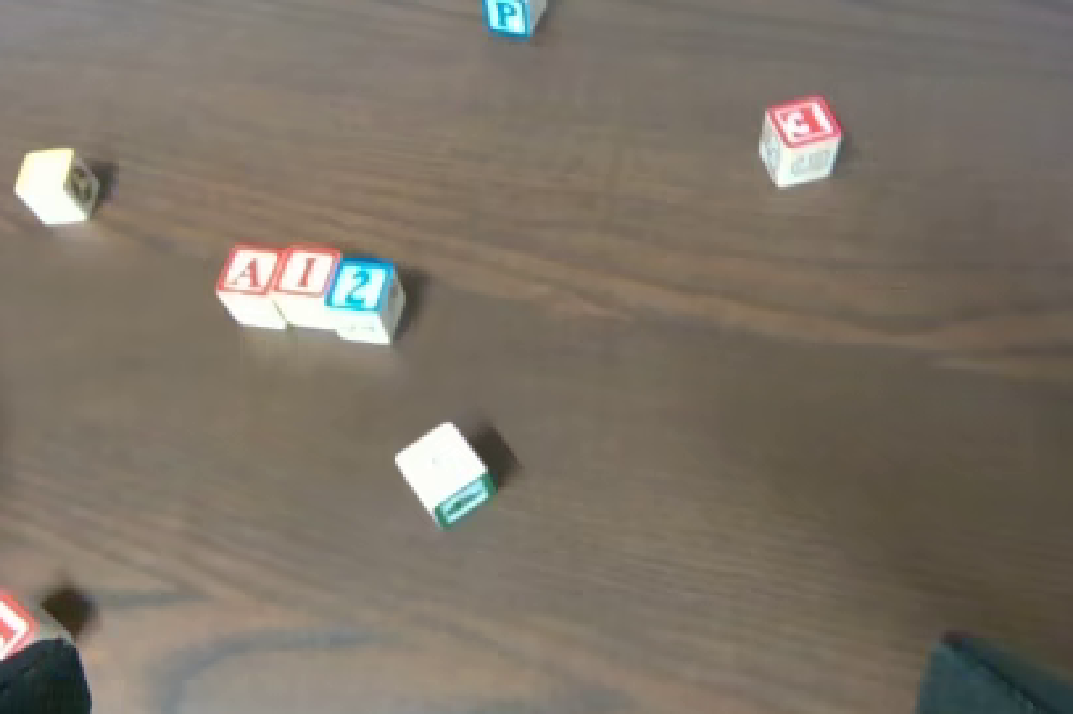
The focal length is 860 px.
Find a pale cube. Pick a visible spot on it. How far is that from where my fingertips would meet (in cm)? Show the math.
Where the fingertips would meet: pixel (488, 705), depth ≈ 9.5 cm
Pale cube: pixel (56, 188), depth ≈ 49.1 cm
Forward = object depth - fingertip depth = 49.1 - 9.5 = 39.6 cm
Right of the fingertips ≈ -25.0 cm
Down from the fingertips ≈ -15.2 cm
Straight-line distance = √(forward² + right² + down²) = √(39.6² + (-25.0)² + (-15.2)²) = 49.2 cm
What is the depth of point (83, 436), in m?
0.44
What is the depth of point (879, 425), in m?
0.38
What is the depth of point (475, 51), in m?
0.54
